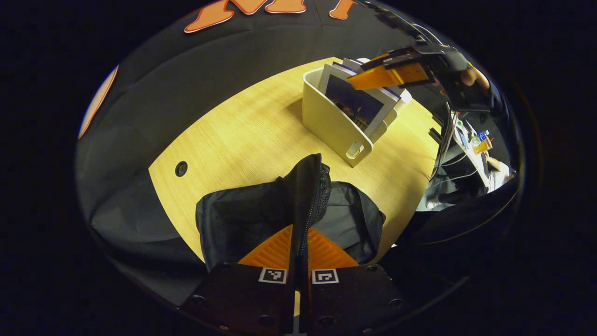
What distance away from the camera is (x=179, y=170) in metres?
0.395

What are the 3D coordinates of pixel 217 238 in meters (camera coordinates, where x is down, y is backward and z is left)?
(0.172, -0.269, 0.182)

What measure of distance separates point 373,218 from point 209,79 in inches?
25.67

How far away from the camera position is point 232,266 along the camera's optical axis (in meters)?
0.063

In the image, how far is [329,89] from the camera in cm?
28.8

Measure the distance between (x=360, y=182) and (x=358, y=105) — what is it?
24.2 cm

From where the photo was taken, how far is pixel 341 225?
339mm

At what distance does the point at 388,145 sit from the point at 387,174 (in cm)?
12.4

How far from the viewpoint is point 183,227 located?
326 mm

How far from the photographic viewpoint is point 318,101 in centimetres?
31.0

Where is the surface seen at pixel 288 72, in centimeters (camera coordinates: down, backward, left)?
(-52.1, -54.8, 4.3)

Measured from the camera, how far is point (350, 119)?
0.925 feet

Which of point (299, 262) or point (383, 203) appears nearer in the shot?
point (299, 262)

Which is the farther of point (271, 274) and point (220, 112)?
point (220, 112)

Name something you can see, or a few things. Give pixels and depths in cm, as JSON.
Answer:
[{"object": "dark grey schoolbag", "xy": [242, 219], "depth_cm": 29.9}, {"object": "white bookshelf", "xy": [328, 123], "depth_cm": 35.2}, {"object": "wooden table", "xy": [242, 135], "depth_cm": 44.5}]

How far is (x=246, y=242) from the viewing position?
279mm

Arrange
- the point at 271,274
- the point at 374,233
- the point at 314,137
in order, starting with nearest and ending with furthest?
the point at 271,274
the point at 374,233
the point at 314,137

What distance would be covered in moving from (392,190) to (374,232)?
17.1 centimetres
